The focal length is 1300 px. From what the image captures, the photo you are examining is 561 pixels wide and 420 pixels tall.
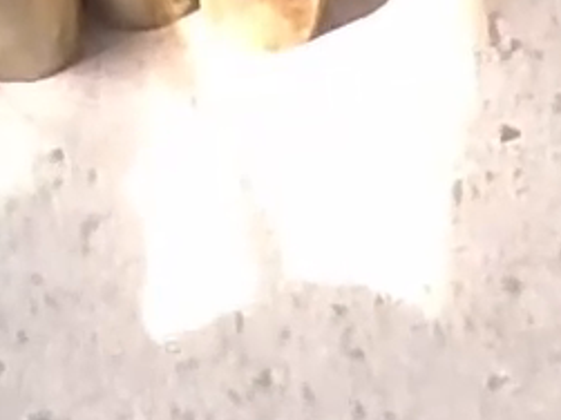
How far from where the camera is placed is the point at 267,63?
90.5 cm

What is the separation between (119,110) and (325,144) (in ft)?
0.47

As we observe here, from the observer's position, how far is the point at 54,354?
804 millimetres

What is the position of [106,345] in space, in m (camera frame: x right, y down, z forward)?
(-0.110, 0.085, 0.809)

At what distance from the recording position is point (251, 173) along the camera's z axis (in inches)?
34.56

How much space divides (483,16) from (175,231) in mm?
273

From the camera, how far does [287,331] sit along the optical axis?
814mm

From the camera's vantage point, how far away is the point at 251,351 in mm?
809

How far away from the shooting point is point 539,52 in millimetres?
921

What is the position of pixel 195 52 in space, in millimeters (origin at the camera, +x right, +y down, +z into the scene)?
(-60, -110, 907)

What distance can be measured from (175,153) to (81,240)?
0.294 ft

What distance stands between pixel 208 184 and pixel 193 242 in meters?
0.05

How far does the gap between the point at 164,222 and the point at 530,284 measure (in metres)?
0.24

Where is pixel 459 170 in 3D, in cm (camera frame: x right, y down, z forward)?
(11.9, -2.6, 87.8)

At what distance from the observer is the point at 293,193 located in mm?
872

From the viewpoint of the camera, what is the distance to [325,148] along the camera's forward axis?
2.916ft

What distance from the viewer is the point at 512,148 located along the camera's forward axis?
34.84 inches

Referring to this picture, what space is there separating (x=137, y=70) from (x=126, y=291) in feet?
0.54
